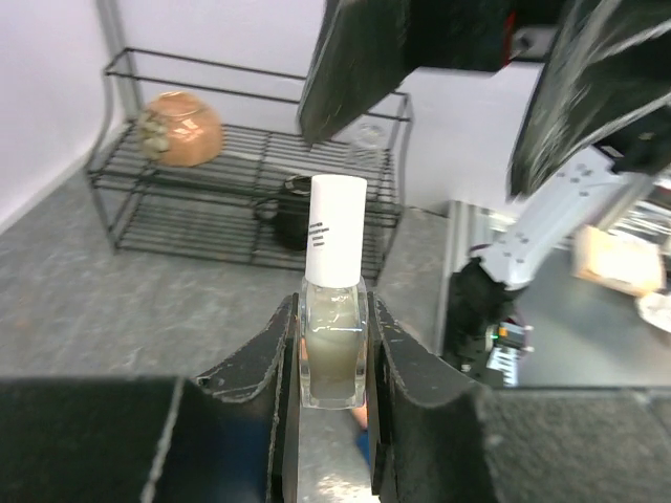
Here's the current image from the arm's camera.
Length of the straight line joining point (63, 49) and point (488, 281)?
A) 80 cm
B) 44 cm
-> A) 80 cm
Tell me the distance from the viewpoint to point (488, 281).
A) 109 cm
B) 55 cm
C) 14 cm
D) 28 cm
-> B) 55 cm
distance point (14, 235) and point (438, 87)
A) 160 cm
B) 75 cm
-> B) 75 cm
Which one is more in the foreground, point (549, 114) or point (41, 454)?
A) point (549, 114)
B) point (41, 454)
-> B) point (41, 454)
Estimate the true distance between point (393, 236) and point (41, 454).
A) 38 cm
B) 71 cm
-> B) 71 cm
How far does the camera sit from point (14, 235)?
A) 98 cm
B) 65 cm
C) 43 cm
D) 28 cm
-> B) 65 cm
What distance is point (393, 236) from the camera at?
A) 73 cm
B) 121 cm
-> A) 73 cm
